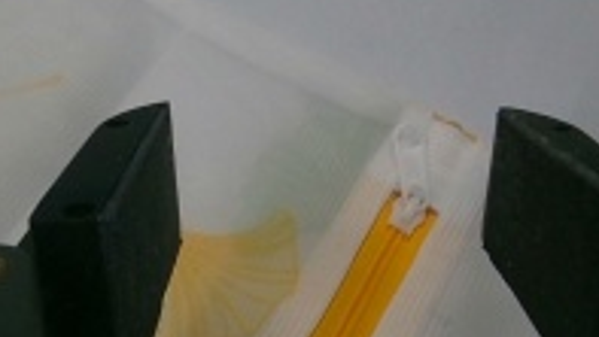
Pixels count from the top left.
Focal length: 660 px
depth of the surface at (x=13, y=144) (cm)	15.6
the surface at (x=1, y=180) depth estimate (cm)	15.1
range to the surface at (x=421, y=50) (cm)	19.0
